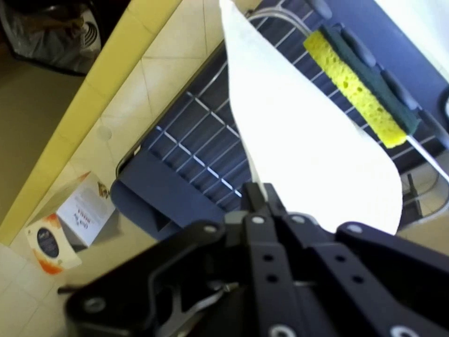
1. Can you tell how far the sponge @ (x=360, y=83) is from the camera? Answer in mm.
about 274 mm
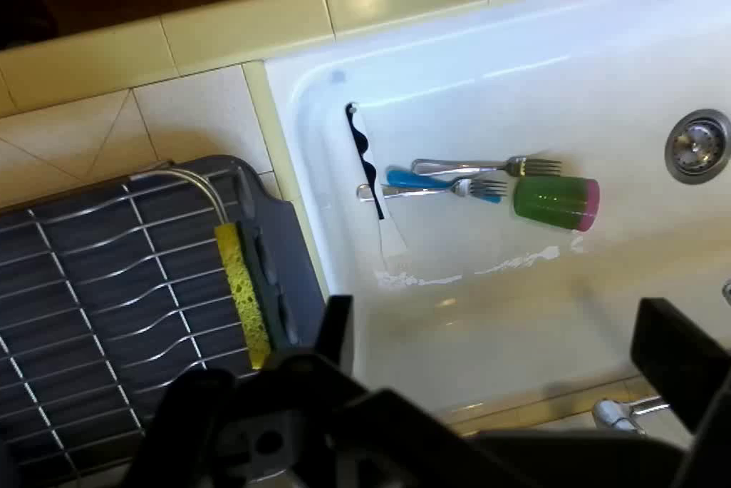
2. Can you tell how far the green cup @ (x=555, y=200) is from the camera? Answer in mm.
about 631 mm
